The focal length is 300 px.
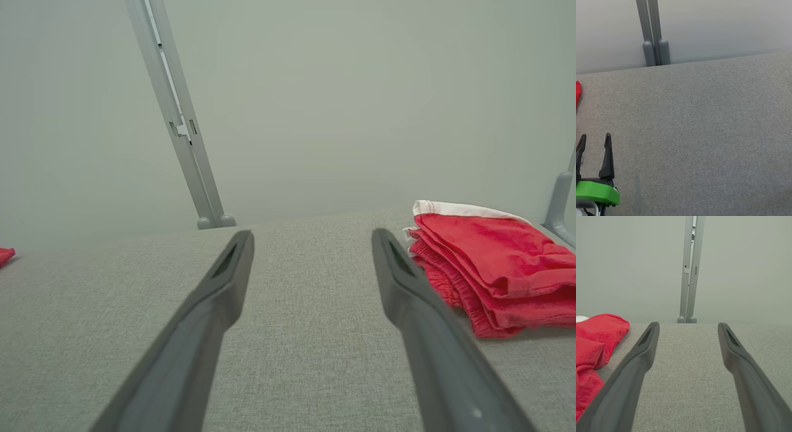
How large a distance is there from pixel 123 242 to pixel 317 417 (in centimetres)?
43.3

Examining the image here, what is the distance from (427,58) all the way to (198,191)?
2.117 feet

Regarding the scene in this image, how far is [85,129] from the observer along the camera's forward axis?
74.3 cm

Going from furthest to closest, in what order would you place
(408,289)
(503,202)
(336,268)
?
1. (503,202)
2. (336,268)
3. (408,289)

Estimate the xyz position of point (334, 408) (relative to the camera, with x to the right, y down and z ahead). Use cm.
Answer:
(3.3, 13.8, 20.9)

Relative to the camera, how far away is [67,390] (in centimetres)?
25.3

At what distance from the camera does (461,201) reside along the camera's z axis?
0.79 m

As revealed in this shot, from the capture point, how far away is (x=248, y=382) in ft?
0.77

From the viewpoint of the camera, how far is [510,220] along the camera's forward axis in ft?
1.07

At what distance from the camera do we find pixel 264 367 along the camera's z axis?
24.5cm

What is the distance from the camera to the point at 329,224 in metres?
0.45

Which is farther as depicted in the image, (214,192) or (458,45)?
(214,192)

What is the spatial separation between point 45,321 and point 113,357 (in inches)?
5.06

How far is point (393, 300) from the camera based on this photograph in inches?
3.48

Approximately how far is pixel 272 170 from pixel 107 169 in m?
0.43

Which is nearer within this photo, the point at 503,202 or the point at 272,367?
the point at 272,367

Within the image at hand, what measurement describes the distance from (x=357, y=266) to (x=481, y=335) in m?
0.14

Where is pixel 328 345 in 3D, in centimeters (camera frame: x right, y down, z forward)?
(3.5, 11.2, 25.4)

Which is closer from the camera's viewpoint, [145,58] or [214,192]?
[145,58]

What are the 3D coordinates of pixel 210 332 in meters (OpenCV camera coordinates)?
(-0.019, 0.029, 0.074)

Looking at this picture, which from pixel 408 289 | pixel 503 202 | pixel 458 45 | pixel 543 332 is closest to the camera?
pixel 408 289

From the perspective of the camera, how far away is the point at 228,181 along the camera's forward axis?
2.603 feet

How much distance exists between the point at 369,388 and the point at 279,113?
0.62 meters
